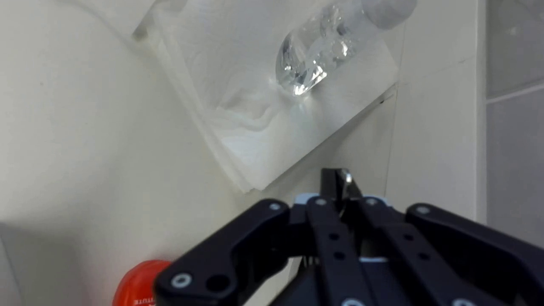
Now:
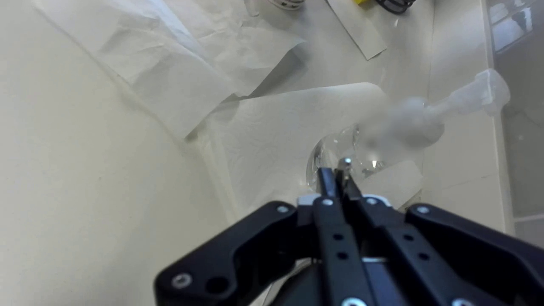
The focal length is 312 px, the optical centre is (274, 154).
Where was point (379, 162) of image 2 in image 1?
[350, 50]
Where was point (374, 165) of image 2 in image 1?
[344, 53]
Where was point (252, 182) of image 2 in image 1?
[216, 81]
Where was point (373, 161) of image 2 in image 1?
[343, 49]
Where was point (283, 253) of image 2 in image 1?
on the gripper
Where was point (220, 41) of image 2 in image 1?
out of view
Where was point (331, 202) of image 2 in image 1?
on the gripper
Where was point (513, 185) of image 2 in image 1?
[488, 68]
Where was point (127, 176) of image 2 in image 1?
[72, 81]
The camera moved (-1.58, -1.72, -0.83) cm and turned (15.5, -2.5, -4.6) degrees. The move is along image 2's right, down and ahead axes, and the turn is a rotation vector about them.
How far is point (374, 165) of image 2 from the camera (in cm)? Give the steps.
In image 1: (344, 53)
Lens distortion: small
Corrected for the turn = (344, 53) rotated by (-15.5, 2.5, 4.6) degrees = (359, 146)
Shift in y = 146 − 165 = -19 px
Pixels from centre = 146 − 154 = -8 px
Depth = (focal length × move down − pixels from centre × move ahead) / shift = (312 × (-1.72) − (-8) × (-0.83)) / (-19) = (-536.64 − 6.64) / (-19) = -543.28 / (-19) = 28.6 cm
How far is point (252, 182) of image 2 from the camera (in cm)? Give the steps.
In image 1: (216, 81)
Lens distortion: small
Corrected for the turn = (216, 81) rotated by (-15.5, 2.5, 4.6) degrees = (234, 163)
Shift in y = 163 − 182 = -19 px
Pixels from centre = 163 − 154 = 9 px
Depth = (focal length × move down − pixels from centre × move ahead) / shift = (312 × (-1.72) − 9 × (-0.83)) / (-19) = (-536.64 − (-7.47)) / (-19) = -529.17 / (-19) = 27.9 cm
